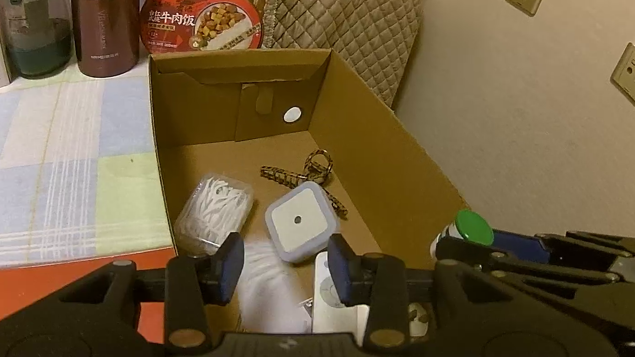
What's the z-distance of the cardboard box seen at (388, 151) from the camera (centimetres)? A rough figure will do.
Around 33 centimetres

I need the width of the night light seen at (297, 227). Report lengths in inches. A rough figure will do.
Around 3 inches

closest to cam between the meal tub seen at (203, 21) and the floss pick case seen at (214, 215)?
The floss pick case

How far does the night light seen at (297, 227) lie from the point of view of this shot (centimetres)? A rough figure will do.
Around 31 centimetres

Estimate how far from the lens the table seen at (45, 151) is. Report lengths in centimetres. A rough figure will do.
Around 35 centimetres

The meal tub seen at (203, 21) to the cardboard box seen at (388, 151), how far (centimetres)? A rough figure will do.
Around 36 centimetres

